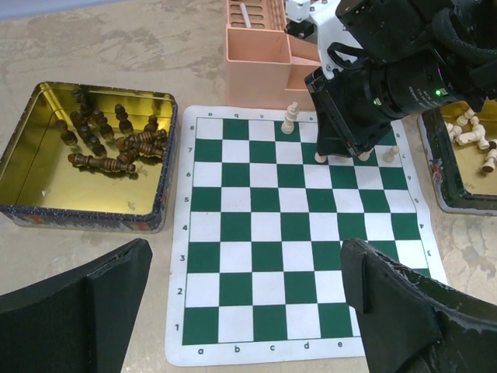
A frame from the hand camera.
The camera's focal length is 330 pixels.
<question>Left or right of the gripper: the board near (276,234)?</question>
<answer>right</answer>
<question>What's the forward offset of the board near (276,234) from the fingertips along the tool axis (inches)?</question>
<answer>6.1 inches</answer>
